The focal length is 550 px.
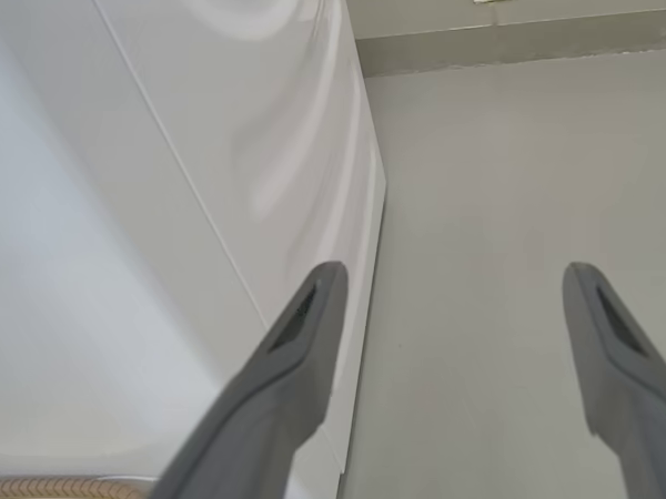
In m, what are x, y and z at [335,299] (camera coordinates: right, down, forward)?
(0.001, 0.009, 0.100)

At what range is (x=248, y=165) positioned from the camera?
1.071 feet

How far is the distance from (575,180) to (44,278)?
2.005 feet

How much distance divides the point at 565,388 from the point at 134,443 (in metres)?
0.35

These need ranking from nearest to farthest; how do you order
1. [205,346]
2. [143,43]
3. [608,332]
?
[608,332] → [143,43] → [205,346]

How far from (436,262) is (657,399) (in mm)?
576

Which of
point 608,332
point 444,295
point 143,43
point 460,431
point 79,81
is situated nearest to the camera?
point 608,332

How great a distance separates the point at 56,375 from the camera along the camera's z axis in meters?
0.31

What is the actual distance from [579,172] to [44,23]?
64.7cm

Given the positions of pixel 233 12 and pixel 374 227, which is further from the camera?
pixel 374 227

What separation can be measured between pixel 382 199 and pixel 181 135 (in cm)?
47.0

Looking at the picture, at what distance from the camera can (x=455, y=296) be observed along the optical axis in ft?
1.95

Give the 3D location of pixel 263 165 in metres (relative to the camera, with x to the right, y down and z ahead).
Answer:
(-0.042, -0.052, 0.348)

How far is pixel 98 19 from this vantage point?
0.21m

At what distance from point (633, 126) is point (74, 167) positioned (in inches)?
29.00

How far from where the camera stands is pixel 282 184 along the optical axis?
37.7cm

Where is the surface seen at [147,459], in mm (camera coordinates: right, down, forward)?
(-112, 129, 377)

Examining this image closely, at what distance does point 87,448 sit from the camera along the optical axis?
0.37 m

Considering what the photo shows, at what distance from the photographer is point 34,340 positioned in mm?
284

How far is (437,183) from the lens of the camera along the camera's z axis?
732 millimetres

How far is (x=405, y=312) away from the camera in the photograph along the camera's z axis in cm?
59.9

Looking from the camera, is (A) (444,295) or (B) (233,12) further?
(A) (444,295)

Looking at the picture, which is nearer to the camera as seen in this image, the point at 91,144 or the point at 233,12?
the point at 91,144
